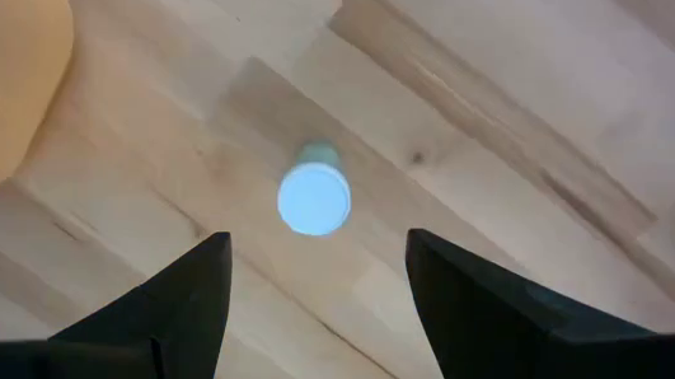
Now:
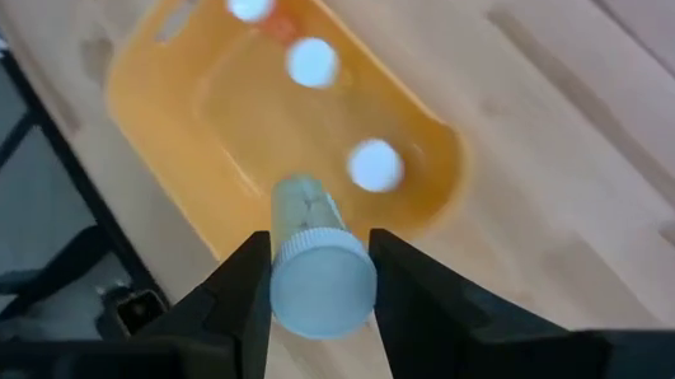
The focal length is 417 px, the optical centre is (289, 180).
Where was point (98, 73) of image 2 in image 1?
out of view
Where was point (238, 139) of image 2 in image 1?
out of view
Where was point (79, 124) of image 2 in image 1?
out of view
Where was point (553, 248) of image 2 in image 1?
[244, 83]
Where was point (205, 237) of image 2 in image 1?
out of view
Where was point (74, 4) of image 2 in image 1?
out of view
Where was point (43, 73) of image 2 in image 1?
out of view
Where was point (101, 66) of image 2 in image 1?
out of view
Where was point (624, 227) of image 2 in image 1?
[305, 34]
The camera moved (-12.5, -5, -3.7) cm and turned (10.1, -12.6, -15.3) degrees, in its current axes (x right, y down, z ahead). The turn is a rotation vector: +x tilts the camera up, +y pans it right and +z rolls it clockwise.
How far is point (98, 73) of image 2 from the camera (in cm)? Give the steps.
Same point in image 1: out of view, so can't triangulate
Depth ≈ 36.9 cm
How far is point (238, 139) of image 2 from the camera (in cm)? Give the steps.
Same point in image 1: out of view, so can't triangulate
Depth ≈ 31.6 cm
